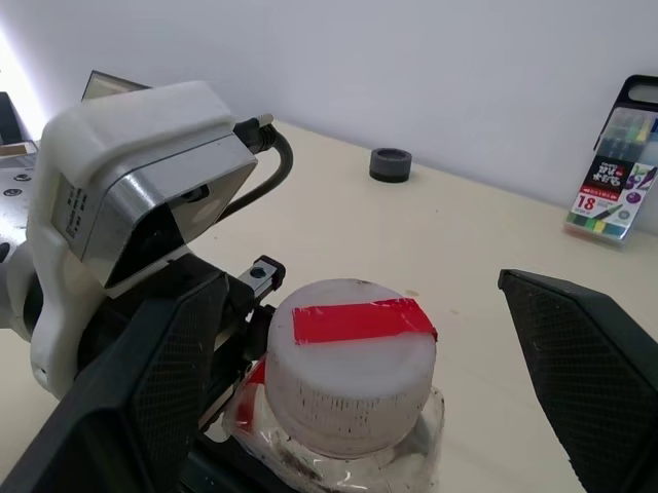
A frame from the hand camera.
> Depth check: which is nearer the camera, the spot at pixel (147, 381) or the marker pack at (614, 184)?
The spot at pixel (147, 381) is the nearer one.
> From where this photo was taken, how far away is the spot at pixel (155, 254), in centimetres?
Estimated at 11.8 cm.
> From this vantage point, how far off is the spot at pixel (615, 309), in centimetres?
It's 7.3 cm away.
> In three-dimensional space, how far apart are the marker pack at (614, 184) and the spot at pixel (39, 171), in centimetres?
I'd say 55.9 cm.
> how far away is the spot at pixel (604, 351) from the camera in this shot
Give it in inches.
2.6 in from the camera.
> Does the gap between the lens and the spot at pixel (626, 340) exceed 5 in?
no
